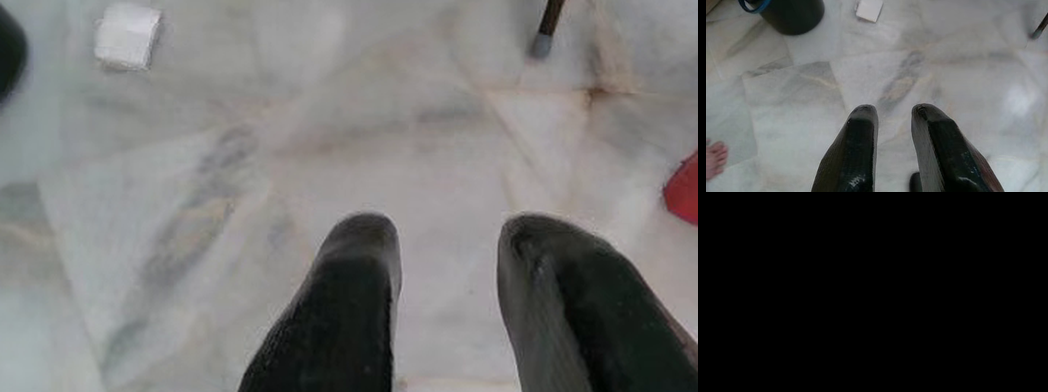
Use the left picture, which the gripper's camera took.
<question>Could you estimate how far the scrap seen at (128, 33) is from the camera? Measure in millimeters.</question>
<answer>906 mm</answer>
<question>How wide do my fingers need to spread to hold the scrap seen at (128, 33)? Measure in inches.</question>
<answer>3.9 in</answer>
